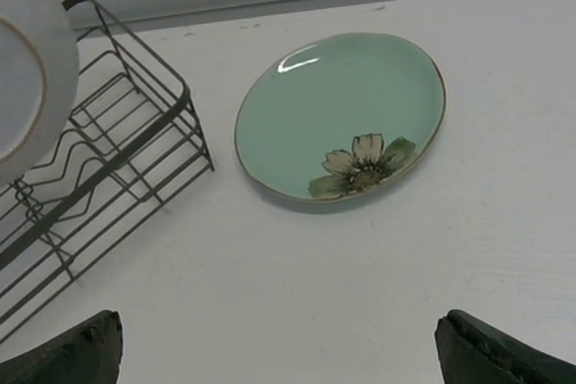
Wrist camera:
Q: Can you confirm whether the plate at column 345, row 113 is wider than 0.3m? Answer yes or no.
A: No.
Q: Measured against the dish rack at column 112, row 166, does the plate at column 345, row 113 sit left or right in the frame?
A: right
